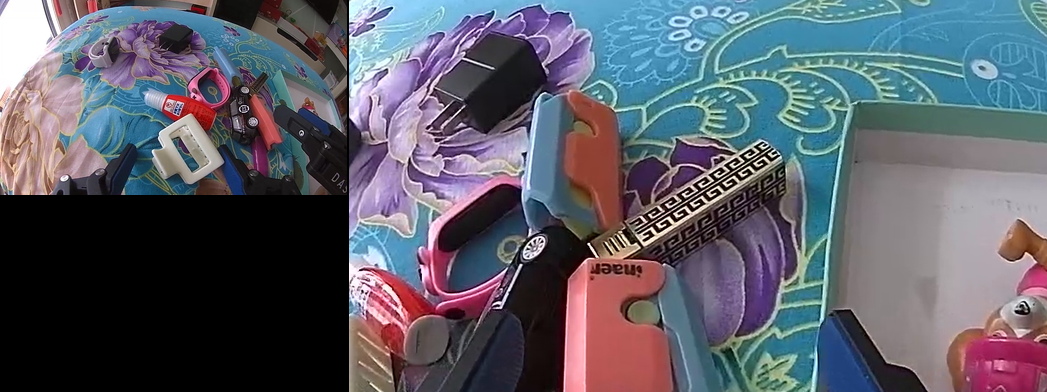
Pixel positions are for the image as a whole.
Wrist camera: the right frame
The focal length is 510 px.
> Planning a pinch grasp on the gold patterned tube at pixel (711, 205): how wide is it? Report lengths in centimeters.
2.3 centimeters
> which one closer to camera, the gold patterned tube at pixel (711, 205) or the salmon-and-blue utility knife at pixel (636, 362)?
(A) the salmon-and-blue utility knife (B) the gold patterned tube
A
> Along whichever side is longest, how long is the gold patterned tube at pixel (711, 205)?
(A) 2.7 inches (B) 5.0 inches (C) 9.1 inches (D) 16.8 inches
A
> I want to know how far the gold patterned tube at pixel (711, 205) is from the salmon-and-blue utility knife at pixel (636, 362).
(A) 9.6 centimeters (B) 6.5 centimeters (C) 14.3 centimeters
B
